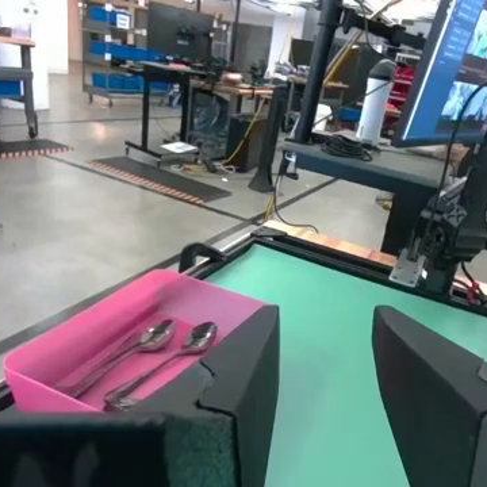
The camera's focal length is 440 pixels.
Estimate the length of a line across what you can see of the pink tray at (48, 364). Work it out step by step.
True span ≈ 26.5 cm
Edge pixels: (17, 403), (217, 288)
Span in the image = √((217 - 17)² + (403 - 288)²) = 231 px
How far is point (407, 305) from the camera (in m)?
0.786
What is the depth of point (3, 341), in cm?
186.4
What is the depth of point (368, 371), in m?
0.593
